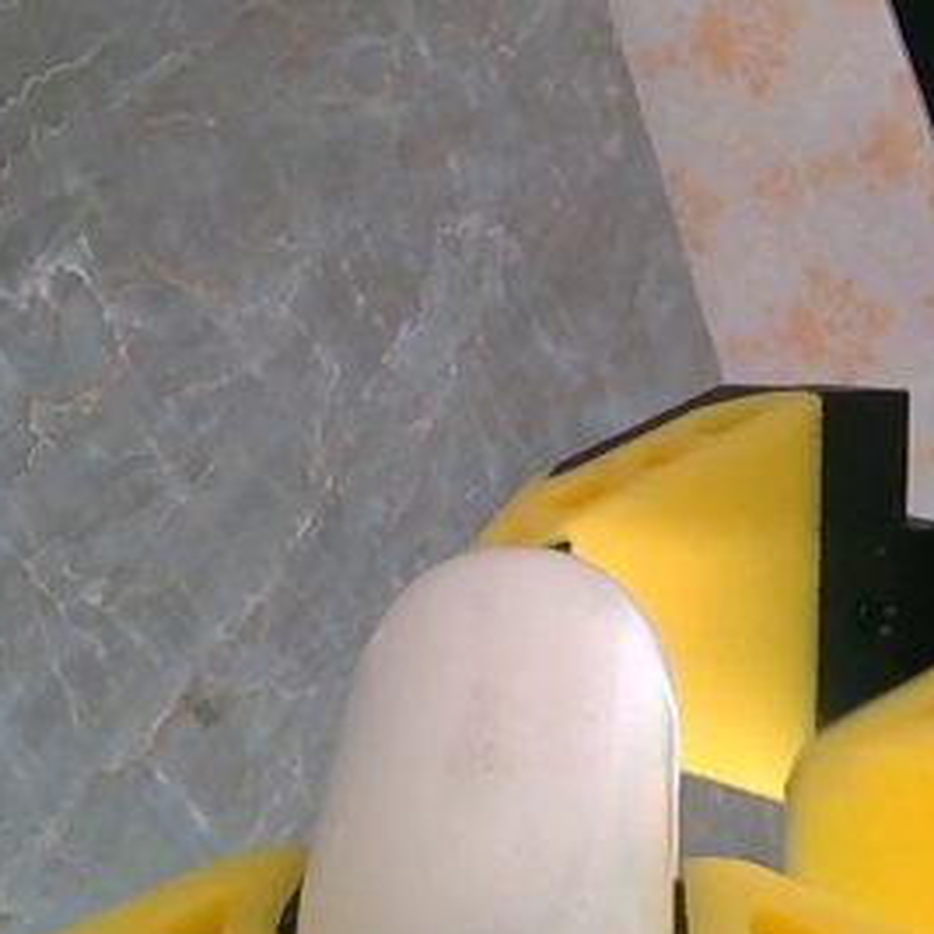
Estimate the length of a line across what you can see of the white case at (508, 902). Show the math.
True size ≈ 2.0 cm
Opposite edges: (299, 902), (676, 902)
Apparent size = 676 - 299 = 377 px
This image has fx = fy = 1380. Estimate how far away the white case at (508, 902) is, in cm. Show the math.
Distance from the camera = focal length * true size / apparent size = 1380 * 2.0 / 377 = 7.3 cm
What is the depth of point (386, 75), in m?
0.424
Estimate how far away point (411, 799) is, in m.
0.072
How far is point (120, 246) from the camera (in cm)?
31.3
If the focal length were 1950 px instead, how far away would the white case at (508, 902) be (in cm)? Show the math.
Distance from the camera = focal length * true size / apparent size = 1950 * 2.0 / 377 = 10.3 cm
